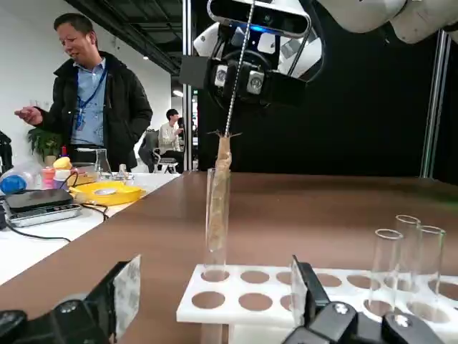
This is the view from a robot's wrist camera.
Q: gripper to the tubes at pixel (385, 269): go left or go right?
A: right
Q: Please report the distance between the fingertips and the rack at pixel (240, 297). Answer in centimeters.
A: 5.5
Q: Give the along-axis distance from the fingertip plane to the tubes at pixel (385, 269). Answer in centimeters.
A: 2.0
